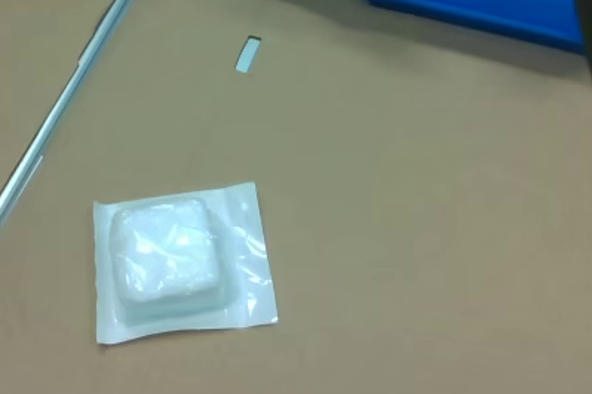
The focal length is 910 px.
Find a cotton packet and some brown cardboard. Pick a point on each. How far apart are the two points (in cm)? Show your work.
Cotton packet: pixel (183, 265), depth ≈ 42.6 cm
Brown cardboard: pixel (482, 224), depth ≈ 47.0 cm
Difference across the image ≈ 15.2 cm
Depth difference = 47.0 − 42.6 = 4.4 cm
Straight-line distance = √(difference across the image² + depth difference²) = √(15.2² + 4.4²) = 15.8 cm
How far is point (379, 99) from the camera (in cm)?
51.4
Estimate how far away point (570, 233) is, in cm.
46.8
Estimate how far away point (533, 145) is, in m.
0.50
